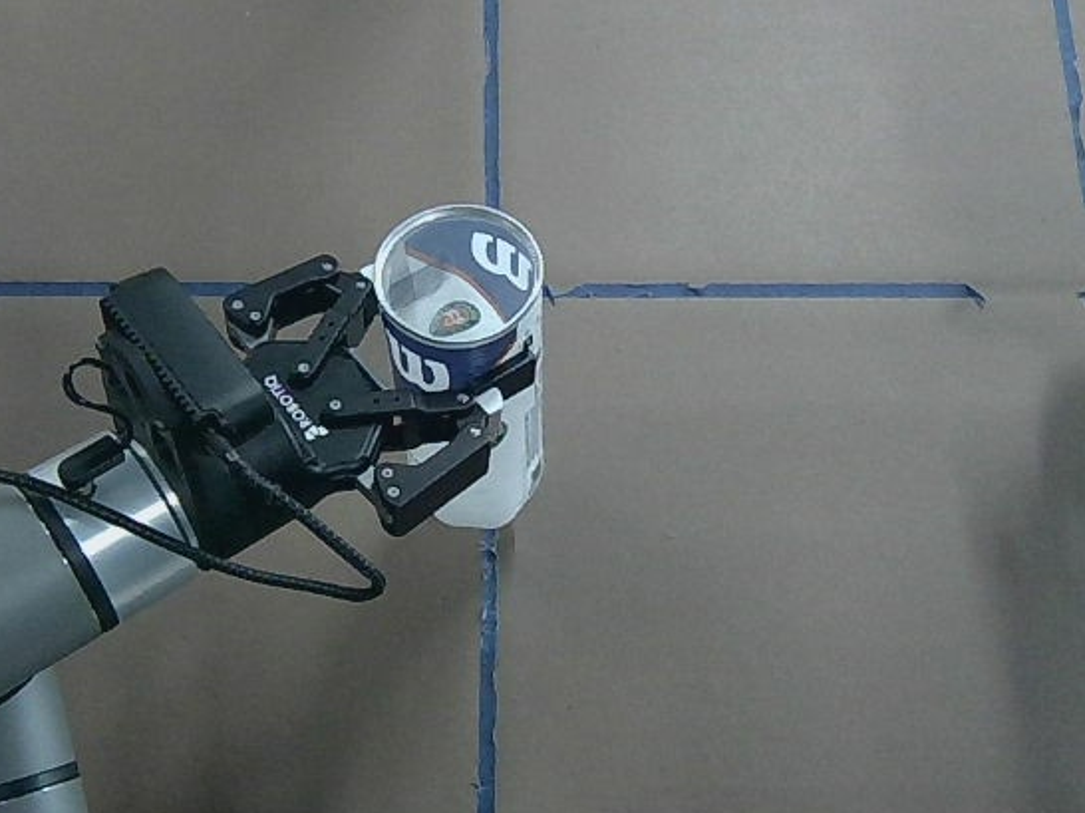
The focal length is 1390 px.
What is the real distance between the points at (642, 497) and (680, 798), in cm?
18.0
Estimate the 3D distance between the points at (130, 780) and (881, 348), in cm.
52.6
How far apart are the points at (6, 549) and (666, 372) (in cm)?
45.4
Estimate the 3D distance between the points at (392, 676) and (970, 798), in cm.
33.7
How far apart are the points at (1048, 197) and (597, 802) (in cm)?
50.2
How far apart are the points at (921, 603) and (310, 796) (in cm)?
37.3
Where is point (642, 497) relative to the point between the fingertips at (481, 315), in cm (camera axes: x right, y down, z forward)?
9.3, 9.4, 17.6
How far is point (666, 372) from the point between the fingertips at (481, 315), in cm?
23.4
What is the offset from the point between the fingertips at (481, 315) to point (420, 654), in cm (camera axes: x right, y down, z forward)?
-4.0, 18.5, 14.2
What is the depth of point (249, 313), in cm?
64.8
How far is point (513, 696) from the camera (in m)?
0.799
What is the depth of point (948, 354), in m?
0.887
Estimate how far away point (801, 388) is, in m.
0.876
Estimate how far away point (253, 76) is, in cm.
95.2
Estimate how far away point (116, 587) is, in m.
0.567
